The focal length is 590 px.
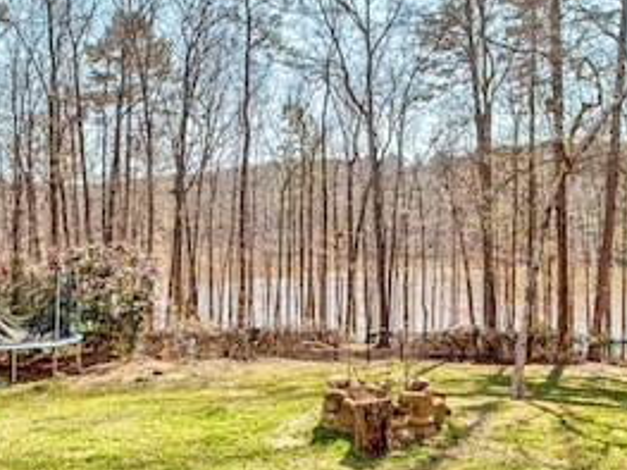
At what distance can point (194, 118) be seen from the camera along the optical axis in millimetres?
16146

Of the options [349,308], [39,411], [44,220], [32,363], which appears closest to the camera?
[39,411]

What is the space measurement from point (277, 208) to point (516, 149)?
30.7ft

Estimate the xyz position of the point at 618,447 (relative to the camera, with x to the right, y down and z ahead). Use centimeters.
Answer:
(256, 180, 518)

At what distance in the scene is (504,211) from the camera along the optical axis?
15521 millimetres

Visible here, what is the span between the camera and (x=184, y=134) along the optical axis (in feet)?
50.1

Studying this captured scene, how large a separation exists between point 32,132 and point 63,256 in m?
8.22

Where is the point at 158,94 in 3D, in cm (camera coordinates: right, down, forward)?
(-411, -368, 1526)

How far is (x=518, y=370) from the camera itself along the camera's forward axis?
6914 millimetres

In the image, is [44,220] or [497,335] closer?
[497,335]

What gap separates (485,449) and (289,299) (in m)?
14.5

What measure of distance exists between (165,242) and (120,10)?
12.5 metres

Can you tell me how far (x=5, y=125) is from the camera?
16963 mm

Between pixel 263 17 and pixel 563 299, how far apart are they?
31.6 ft

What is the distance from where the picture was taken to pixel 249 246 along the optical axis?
55.7 feet

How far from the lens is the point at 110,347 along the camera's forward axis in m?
9.88

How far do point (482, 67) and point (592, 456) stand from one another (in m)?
9.91

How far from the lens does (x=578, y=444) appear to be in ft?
17.2

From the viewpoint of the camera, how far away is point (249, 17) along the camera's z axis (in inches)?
584

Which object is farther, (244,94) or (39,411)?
(244,94)

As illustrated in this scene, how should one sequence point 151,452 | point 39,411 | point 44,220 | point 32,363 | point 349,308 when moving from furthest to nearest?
point 44,220
point 349,308
point 32,363
point 39,411
point 151,452

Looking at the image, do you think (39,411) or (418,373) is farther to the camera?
(418,373)

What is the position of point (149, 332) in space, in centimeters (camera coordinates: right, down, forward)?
(-301, 175, 1047)
